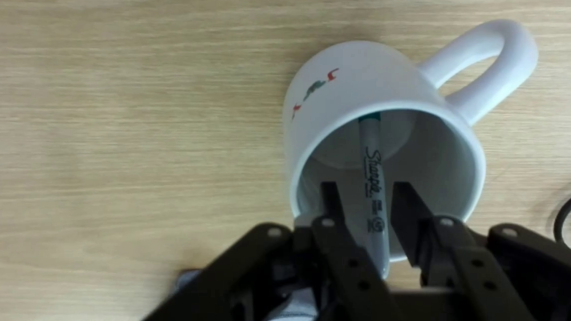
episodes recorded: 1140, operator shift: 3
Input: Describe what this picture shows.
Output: A black robotic gripper reaches toward a white mug lying on its side on a light wooden surface, with a Sharpie marker inside the mug.
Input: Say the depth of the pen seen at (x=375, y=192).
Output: ~19.6 cm.
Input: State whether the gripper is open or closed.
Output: The gripper is open.
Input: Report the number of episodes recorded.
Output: 1140 episodes have been recorded.
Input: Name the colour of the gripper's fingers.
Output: Black
